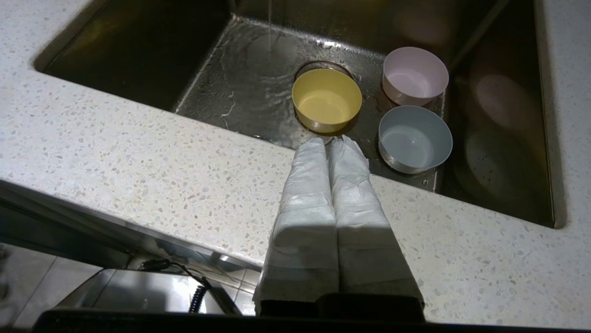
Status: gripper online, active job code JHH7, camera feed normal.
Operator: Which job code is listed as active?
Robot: JHH7
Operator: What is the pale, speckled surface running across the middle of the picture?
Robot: A countertop
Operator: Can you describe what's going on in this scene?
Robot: A gripper with two fingers wrapped in white material reaches over a speckled countertop toward a metal sink. Three bowls, one yellow, one pink and one grey-blue, sit together in the wet basin. Below the counter, part of a tiled floor and a dark coiled cable can be seen.
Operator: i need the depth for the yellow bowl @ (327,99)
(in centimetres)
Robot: Approx. 55.8 cm.
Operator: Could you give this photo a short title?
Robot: Pastel Bowls in a Sink
